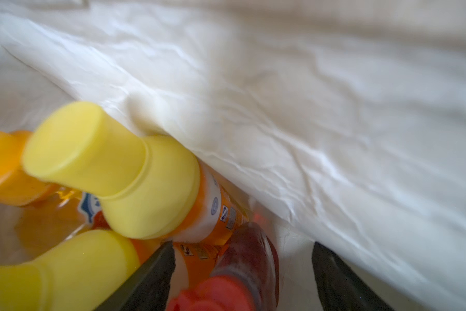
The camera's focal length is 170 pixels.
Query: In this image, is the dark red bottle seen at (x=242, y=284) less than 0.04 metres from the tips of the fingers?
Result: Yes
